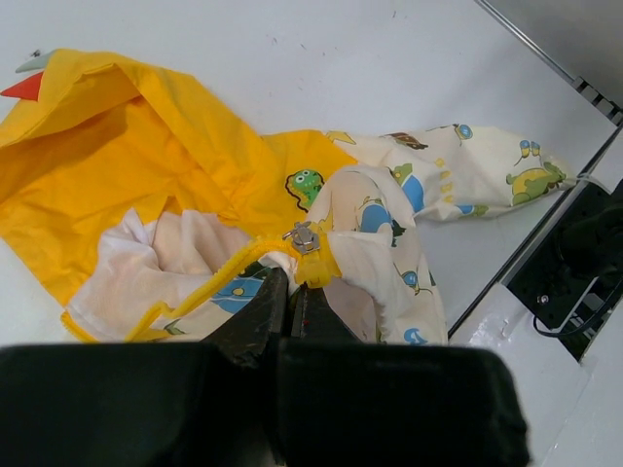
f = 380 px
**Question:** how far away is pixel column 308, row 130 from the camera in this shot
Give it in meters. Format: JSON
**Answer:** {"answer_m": 0.442}

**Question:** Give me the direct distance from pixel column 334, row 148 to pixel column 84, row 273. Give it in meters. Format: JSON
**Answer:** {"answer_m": 0.285}

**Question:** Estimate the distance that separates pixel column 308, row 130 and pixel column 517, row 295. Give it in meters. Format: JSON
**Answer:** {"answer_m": 0.304}

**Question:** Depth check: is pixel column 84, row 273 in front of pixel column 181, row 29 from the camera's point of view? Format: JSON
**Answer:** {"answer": true}

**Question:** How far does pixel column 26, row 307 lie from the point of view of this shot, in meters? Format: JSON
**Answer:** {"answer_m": 0.358}

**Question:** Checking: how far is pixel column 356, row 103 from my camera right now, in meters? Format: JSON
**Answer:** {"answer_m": 0.478}

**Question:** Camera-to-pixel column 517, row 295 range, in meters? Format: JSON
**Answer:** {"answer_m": 0.430}

